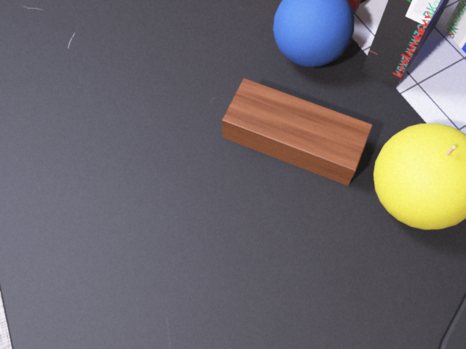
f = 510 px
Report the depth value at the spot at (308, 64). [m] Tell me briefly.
The depth is 0.422 metres.
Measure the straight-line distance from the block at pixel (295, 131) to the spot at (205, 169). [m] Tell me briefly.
Somewhere around 0.078 metres.
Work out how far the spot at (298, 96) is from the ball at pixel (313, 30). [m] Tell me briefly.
0.061 metres or so.
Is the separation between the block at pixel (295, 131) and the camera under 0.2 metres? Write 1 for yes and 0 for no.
0
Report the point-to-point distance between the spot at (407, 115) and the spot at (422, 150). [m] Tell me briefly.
I get 0.099 metres.
